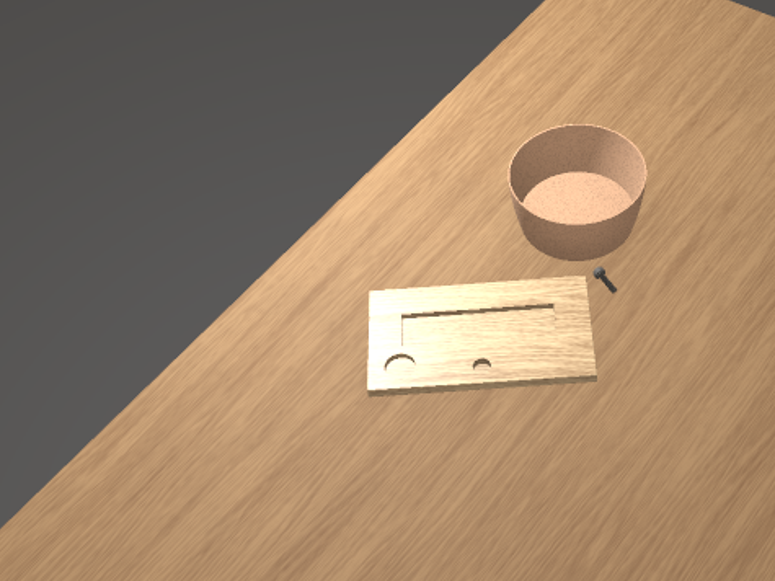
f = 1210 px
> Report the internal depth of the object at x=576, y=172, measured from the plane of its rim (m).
0.057 meters
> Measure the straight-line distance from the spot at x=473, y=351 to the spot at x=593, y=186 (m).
0.233 meters
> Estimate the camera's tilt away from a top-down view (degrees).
39 degrees
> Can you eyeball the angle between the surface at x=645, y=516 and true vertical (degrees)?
90 degrees
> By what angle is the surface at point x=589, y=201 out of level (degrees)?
0 degrees
